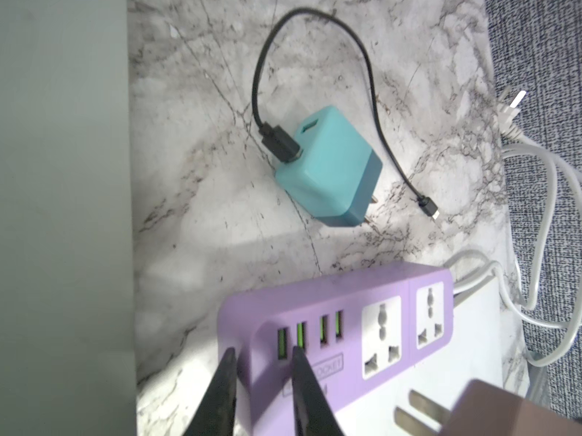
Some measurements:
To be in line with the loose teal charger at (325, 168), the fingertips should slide 2.9 centimeters right.
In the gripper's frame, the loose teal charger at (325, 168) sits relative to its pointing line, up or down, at 5.9 centimeters up.
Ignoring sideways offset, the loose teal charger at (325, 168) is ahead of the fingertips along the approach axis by 4.0 centimeters.
